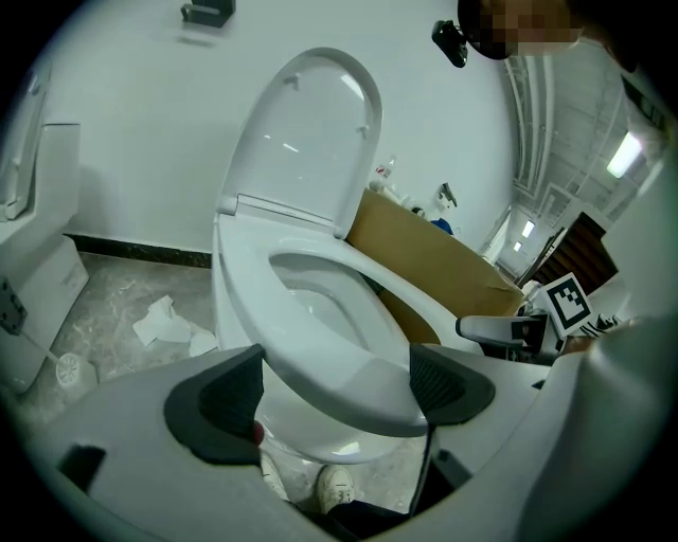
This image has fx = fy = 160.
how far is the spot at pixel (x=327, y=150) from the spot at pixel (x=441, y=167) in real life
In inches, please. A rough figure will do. It comes to 40in.
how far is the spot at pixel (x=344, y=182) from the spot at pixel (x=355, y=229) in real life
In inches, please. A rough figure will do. It comes to 6in.
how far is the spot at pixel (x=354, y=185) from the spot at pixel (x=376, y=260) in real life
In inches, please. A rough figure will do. It comes to 10in.
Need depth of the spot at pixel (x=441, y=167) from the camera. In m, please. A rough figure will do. Looks like 0.92m.
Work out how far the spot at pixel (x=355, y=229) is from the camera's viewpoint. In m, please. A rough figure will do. Its depth is about 0.55m.
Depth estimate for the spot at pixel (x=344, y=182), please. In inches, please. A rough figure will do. I'd estimate 19in.
